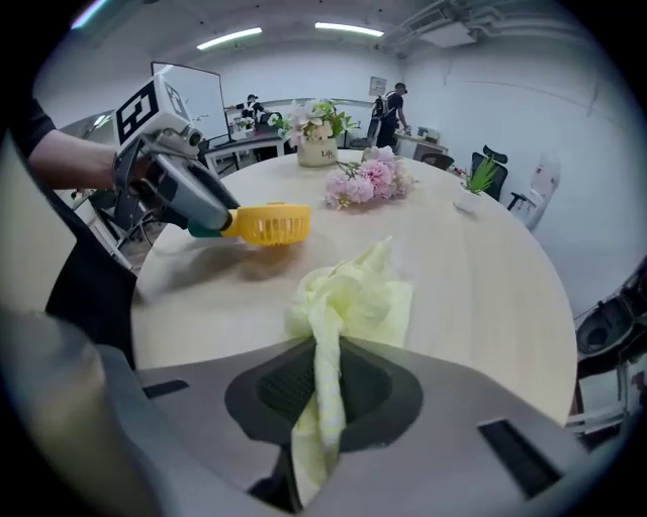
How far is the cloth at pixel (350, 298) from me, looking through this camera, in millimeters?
127 millimeters.
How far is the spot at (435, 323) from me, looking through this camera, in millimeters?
123 millimeters.
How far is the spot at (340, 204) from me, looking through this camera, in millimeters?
237 millimeters.
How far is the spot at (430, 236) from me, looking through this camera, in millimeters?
204 millimeters.
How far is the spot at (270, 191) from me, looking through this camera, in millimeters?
302 millimeters.
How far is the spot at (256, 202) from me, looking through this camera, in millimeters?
271 millimeters.
